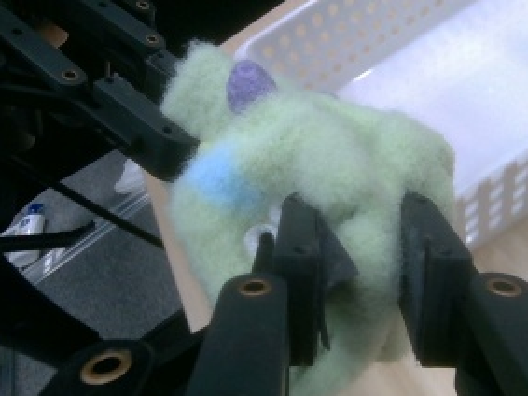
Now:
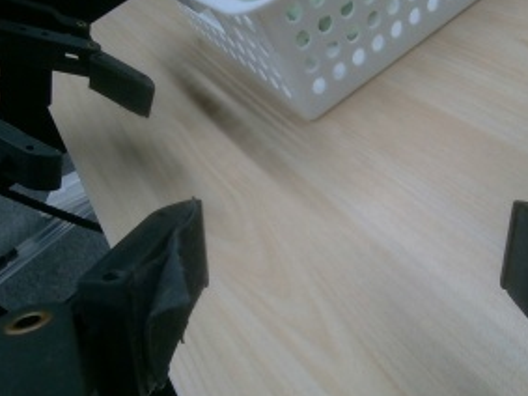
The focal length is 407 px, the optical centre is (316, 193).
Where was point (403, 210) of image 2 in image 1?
out of view
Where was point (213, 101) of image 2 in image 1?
hidden
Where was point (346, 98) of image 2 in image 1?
hidden
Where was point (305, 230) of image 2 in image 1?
out of view
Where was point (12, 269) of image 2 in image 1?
[90, 240]
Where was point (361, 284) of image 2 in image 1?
out of view
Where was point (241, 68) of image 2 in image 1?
hidden
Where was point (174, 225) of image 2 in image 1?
on the gripper
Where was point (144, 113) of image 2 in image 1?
hidden
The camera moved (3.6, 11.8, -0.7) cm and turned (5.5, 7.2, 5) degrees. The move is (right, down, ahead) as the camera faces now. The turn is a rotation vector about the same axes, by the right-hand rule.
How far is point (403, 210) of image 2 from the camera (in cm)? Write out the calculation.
Match in image 1: out of view, so can't triangulate
Depth by eye ≈ 19.2 cm
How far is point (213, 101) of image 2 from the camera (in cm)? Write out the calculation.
Match in image 1: hidden, so can't triangulate
Depth by eye ≈ 29.7 cm
